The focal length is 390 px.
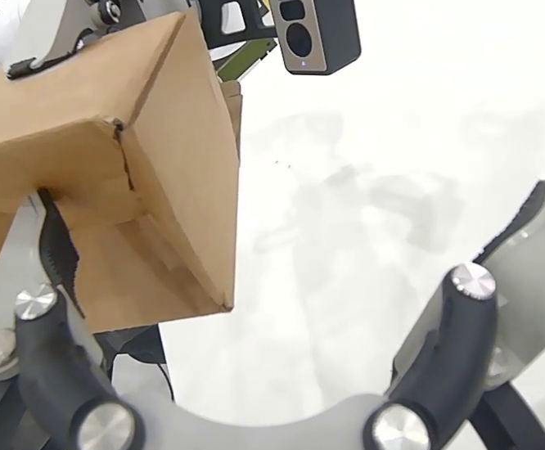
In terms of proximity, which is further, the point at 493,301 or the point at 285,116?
the point at 285,116

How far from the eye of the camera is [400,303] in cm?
34.9

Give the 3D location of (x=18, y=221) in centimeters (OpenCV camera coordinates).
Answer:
(-6.8, -0.1, 10.3)

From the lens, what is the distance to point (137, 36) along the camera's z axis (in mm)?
129

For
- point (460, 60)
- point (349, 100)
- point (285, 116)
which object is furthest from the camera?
point (285, 116)

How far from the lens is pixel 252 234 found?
48.2 cm

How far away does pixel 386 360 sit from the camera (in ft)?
1.11

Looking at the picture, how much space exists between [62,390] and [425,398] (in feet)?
0.19

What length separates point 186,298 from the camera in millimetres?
140

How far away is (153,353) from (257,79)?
508mm

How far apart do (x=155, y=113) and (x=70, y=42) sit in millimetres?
61

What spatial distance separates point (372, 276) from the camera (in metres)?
0.37

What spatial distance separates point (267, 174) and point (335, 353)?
236 mm

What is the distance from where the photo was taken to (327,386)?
36.1cm

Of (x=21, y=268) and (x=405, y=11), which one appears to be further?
(x=405, y=11)

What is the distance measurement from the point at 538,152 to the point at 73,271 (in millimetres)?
361

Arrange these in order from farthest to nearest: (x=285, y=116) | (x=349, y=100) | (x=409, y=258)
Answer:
(x=285, y=116) > (x=349, y=100) > (x=409, y=258)

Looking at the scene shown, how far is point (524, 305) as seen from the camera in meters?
0.08

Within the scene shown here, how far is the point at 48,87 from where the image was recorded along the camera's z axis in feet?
0.37

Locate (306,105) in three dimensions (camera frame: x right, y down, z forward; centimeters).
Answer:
(4.1, -15.9, 51.4)

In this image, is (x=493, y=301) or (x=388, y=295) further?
(x=388, y=295)

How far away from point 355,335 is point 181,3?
299 mm

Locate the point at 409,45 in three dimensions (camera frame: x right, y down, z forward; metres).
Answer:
(0.164, -0.216, 0.449)
